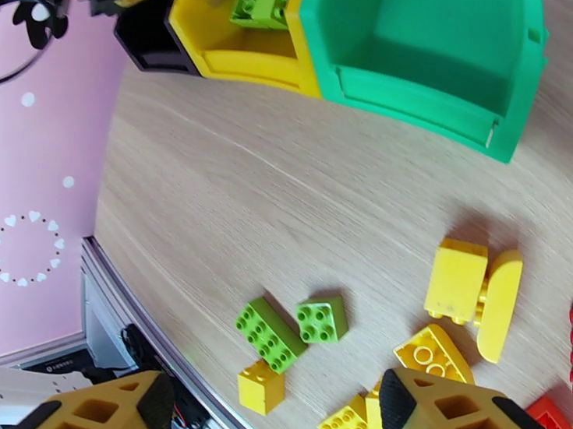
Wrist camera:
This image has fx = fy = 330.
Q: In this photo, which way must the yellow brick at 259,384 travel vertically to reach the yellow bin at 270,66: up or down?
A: Up.
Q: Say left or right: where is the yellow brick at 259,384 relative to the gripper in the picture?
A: Left.
